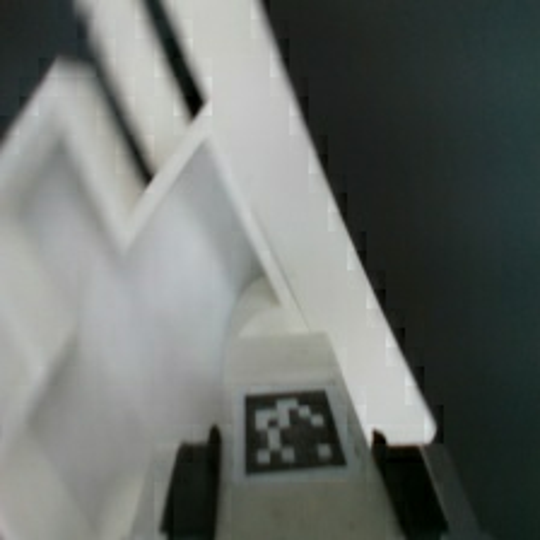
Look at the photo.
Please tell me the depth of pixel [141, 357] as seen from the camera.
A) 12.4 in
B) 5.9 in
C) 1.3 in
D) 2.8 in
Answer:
B) 5.9 in
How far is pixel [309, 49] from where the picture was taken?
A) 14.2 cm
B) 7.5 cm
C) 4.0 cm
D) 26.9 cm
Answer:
A) 14.2 cm
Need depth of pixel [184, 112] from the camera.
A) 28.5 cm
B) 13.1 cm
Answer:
B) 13.1 cm
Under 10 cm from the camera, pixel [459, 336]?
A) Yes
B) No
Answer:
B) No
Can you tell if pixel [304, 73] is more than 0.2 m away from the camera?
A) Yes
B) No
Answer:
B) No
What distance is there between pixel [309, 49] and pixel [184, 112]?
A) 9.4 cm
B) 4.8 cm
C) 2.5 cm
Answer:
B) 4.8 cm
